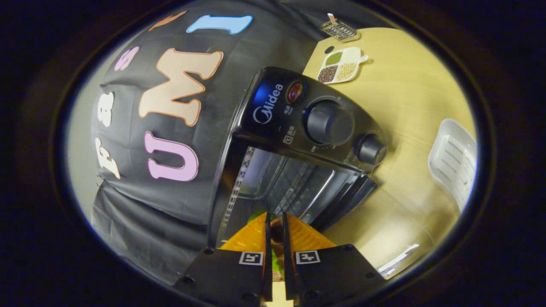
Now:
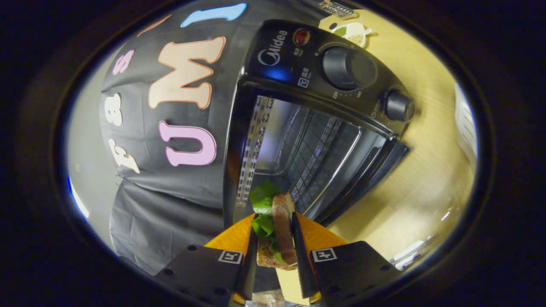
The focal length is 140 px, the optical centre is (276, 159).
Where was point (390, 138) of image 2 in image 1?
[361, 175]
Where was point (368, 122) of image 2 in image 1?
[340, 166]
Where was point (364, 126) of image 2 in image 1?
[337, 169]
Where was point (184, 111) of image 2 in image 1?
[171, 125]
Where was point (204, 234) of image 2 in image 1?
[181, 246]
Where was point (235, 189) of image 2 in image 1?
[220, 216]
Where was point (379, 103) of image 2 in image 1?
[352, 151]
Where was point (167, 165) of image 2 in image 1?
[148, 176]
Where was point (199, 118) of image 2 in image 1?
[185, 135]
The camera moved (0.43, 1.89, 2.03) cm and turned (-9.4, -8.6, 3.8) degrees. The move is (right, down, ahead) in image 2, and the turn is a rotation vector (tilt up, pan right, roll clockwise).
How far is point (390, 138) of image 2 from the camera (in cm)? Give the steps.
In image 1: (361, 175)
Lens distortion: too large to triangulate
Depth: about 12.0 cm
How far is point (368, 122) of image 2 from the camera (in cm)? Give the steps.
In image 1: (340, 166)
Lens distortion: too large to triangulate
Depth: about 9.5 cm
